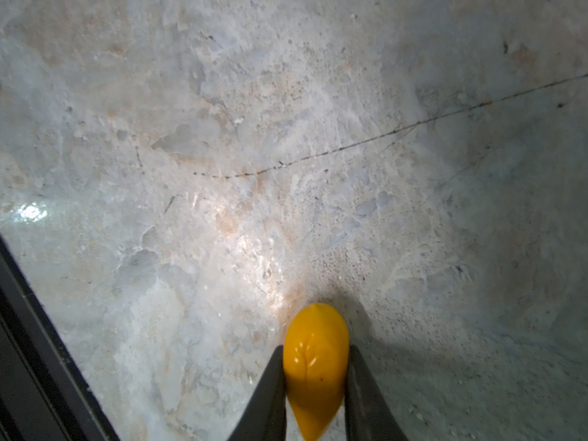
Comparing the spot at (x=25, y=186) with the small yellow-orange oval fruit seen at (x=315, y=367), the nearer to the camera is the small yellow-orange oval fruit seen at (x=315, y=367).
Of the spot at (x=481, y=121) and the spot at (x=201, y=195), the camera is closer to the spot at (x=481, y=121).
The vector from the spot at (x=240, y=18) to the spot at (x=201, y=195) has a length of 7.0 cm.
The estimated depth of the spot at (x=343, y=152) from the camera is 9.6 cm.
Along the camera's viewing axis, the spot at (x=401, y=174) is 9.2 cm out.
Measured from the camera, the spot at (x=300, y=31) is 9.8 cm away.
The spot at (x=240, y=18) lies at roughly 10.3 cm from the camera.
